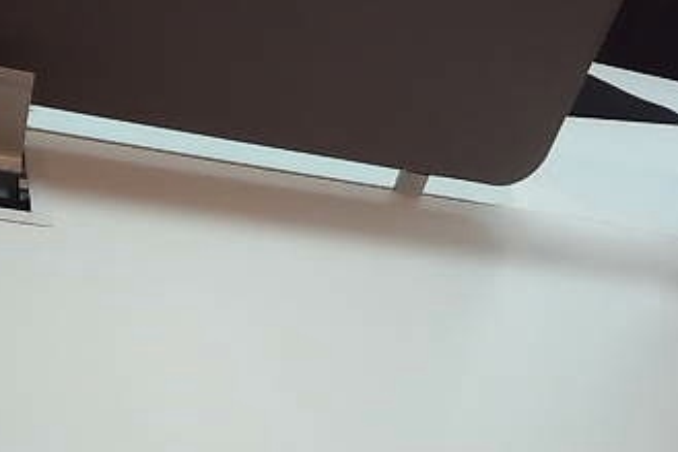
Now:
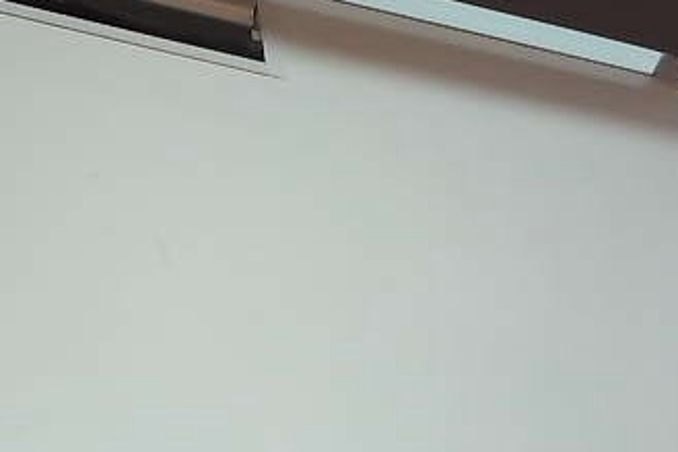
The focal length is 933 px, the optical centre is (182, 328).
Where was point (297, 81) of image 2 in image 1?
[63, 228]
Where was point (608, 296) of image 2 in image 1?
[350, 414]
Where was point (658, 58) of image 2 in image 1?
[396, 174]
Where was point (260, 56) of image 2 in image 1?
[26, 206]
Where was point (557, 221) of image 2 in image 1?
[305, 345]
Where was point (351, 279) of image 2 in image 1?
[109, 430]
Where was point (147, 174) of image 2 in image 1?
out of view
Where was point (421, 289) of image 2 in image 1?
[176, 431]
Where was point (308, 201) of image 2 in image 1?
[69, 352]
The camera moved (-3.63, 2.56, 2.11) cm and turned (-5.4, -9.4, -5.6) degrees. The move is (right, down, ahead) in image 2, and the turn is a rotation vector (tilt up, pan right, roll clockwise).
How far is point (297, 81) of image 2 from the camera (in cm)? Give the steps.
Match in image 1: (63, 228)
Lens distortion: small
Without the rotation = (63, 228) rotated by (5.4, 9.4, 5.6) degrees = (231, 135)
Parallax in x = 231 − 297 = -66 px
Pixels from centre = 231 − 182 = 49 px
Depth = (focal length × move right − pixels from centre × move ahead) ÷ parallax = (933 × (-3.63) − 49 × 2.11) ÷ (-66) = (-3386.79 − 103.39) ÷ (-66) = -3490.18 ÷ (-66) = 52.9 cm
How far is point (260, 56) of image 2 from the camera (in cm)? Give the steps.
Match in image 1: (26, 206)
Lens distortion: small
Without the rotation = (26, 206) rotated by (5.4, 9.4, 5.6) degrees = (196, 110)
Parallax in x = 196 − 260 = -64 px
Pixels from centre = 196 − 182 = 14 px
Depth = (focal length × move right − pixels from centre × move ahead) ÷ parallax = (933 × (-3.63) − 14 × 2.11) ÷ (-64) = (-3386.79 − 29.54) ÷ (-64) = -3416.33 ÷ (-64) = 53.4 cm
